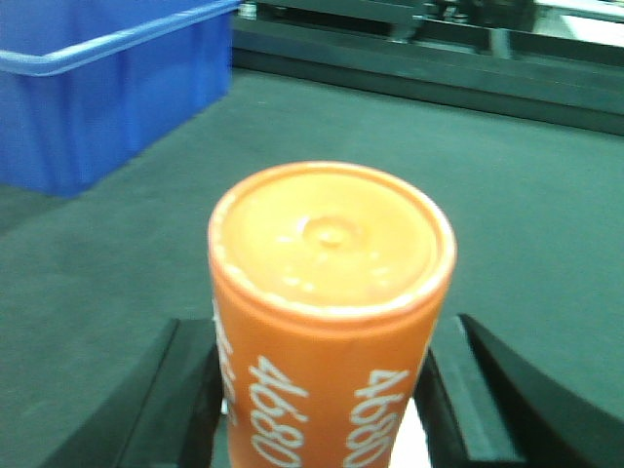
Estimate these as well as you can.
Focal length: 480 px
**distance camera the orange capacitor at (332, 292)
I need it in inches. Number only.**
2.9

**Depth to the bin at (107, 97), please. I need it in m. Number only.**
0.593

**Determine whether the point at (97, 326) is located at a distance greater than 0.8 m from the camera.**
no

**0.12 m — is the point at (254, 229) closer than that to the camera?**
yes

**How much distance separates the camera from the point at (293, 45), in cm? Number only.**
97.5

